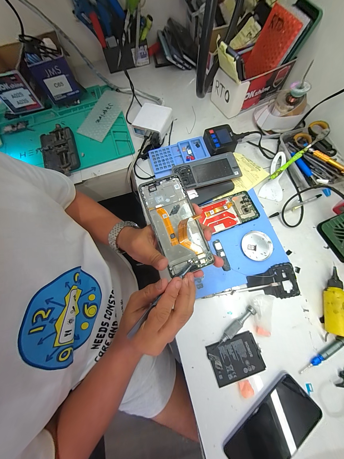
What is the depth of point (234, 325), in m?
0.319
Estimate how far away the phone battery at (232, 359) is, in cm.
31.3
